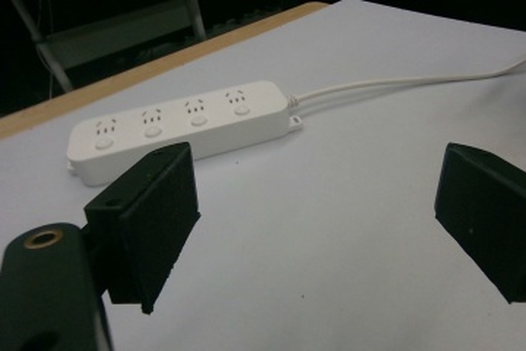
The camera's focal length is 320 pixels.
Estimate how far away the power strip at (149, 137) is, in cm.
28.2
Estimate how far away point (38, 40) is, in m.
1.359
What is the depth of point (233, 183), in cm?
28.4
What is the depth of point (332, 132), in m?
0.329
